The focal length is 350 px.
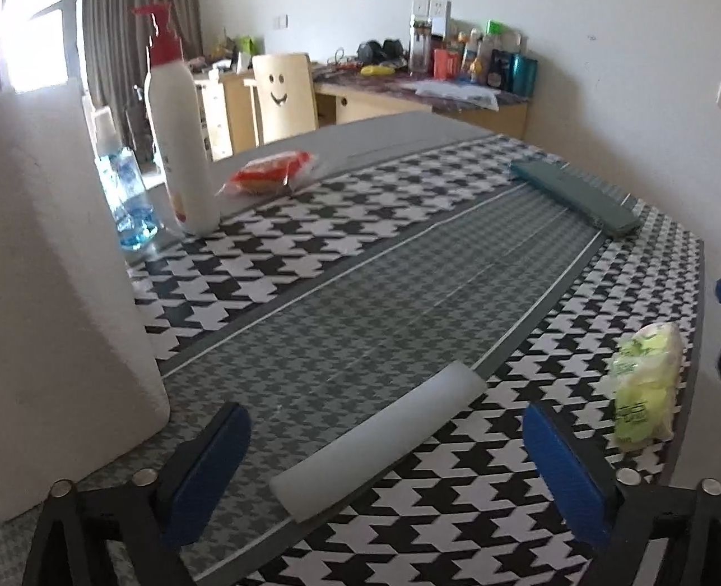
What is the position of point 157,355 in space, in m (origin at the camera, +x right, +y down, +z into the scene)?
(-0.121, 0.036, 0.177)

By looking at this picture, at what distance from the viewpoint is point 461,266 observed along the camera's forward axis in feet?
0.758

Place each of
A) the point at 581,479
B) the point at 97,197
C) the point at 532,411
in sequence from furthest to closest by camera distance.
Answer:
the point at 97,197 > the point at 532,411 > the point at 581,479

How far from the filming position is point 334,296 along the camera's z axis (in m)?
0.211

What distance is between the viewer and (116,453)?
124mm

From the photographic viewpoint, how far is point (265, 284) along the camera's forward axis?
220 millimetres

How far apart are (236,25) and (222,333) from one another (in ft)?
9.489

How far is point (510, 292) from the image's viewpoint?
21.3 cm

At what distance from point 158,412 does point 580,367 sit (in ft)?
0.732

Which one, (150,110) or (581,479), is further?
(150,110)

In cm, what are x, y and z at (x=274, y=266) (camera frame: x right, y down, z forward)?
(-5.9, -1.9, 23.4)

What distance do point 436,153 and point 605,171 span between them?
2.833 feet

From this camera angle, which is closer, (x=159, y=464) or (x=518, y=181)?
(x=159, y=464)

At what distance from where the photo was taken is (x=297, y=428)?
147mm

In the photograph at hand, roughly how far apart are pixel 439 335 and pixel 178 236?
22.9cm

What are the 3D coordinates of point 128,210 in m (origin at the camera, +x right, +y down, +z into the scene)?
(-0.197, -0.071, 0.238)

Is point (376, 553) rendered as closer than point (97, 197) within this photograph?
Yes

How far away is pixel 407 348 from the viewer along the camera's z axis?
181 millimetres

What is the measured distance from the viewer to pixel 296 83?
0.895m

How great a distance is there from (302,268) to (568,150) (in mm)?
1108

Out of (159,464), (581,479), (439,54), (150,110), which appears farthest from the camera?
(439,54)

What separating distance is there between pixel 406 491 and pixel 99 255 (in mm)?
173

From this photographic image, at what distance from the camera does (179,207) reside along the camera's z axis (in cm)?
24.5
